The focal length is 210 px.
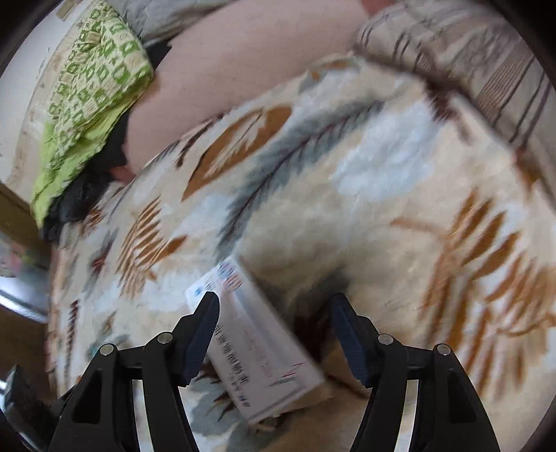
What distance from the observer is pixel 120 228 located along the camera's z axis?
0.306 m

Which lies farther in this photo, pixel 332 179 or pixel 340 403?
pixel 332 179

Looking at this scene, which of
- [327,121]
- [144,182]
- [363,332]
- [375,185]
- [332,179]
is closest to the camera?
[363,332]

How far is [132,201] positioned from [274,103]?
0.972ft

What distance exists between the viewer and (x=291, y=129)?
21.3cm

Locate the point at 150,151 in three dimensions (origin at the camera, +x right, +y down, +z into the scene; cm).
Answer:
(-27.5, -19.7, 38.5)

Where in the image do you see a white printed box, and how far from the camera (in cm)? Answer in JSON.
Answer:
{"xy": [257, 344], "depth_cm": 10.9}

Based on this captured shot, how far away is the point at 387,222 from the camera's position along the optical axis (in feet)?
0.393

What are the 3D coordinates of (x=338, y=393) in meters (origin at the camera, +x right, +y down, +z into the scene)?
(0.038, 0.091, 0.099)

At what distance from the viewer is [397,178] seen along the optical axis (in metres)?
0.127

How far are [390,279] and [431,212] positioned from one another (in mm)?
52

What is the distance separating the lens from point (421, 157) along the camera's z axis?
122 mm

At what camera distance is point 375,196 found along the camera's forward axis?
0.131 m

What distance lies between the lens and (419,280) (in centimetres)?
10.1

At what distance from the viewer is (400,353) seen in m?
0.061

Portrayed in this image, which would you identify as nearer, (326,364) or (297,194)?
(326,364)

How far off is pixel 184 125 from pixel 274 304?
0.388 meters

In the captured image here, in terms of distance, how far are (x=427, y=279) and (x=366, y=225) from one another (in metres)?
0.052
